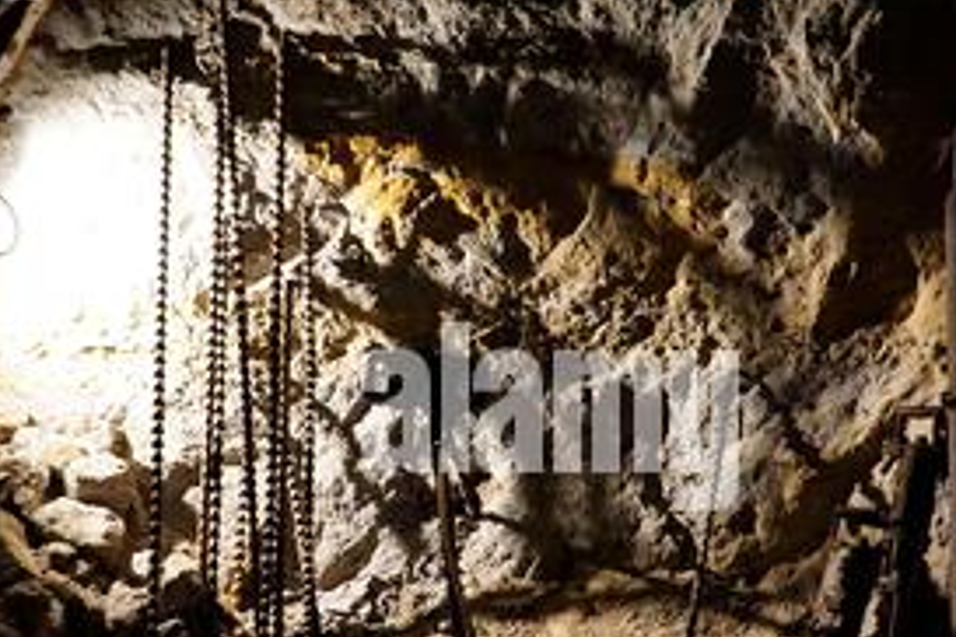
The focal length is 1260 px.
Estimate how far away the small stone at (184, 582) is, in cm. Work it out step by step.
Endpoints: (181, 550), (181, 609)
True size ≈ 30.6 cm
Apparent size = 609 - 550 = 59 px
Depth = focal length * true size / apparent size = 1260 * 30.6 / 59 = 653.5 cm
